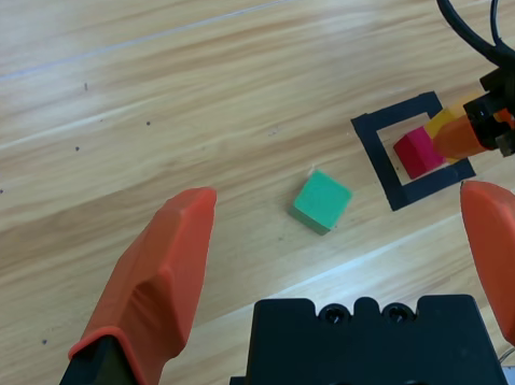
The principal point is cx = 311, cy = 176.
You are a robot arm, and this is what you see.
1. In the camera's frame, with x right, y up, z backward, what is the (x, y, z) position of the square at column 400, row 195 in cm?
[8.9, -1.9, -42.4]
